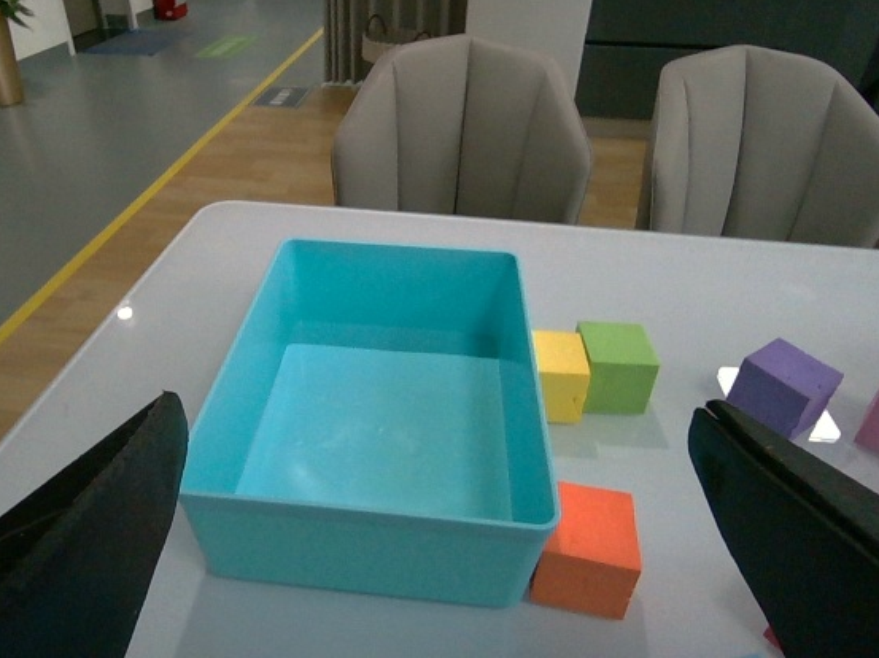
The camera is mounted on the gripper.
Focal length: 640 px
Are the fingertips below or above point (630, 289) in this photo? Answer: below
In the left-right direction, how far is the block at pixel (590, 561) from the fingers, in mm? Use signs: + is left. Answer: -126
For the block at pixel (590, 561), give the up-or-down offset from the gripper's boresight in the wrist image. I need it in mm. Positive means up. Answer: -280
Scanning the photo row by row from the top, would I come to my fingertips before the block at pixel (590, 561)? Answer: yes
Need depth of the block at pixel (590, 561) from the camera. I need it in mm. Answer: 397
